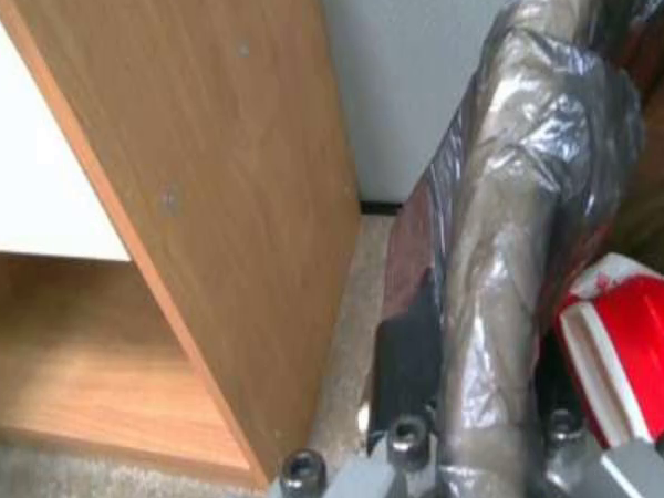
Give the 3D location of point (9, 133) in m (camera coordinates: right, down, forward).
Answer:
(-0.167, -0.045, 0.311)

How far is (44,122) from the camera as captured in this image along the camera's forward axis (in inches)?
11.77

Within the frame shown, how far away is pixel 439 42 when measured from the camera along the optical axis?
522 mm

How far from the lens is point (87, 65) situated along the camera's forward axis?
277 mm

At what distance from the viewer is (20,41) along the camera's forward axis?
25.3 centimetres

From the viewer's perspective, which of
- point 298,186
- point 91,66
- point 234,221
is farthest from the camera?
point 298,186

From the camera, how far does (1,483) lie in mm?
545

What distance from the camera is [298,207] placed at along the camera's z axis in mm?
514

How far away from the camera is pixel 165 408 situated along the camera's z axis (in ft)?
1.60

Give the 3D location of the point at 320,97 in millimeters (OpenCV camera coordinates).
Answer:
(-9, -111, 547)

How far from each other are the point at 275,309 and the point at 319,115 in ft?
0.53

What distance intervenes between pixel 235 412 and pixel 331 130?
0.26 meters

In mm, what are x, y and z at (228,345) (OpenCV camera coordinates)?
(-71, 51, 393)

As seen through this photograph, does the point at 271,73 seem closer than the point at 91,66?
No

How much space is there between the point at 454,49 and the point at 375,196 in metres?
0.18

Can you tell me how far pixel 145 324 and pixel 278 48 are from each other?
238mm

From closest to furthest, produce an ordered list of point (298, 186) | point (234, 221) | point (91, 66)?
1. point (91, 66)
2. point (234, 221)
3. point (298, 186)

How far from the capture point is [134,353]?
52.8 centimetres

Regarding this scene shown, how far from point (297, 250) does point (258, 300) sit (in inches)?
3.16

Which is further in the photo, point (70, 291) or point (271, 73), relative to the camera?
point (70, 291)

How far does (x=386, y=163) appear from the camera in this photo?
63.1 cm

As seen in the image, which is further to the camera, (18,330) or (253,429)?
(18,330)

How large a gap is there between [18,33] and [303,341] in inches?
12.60
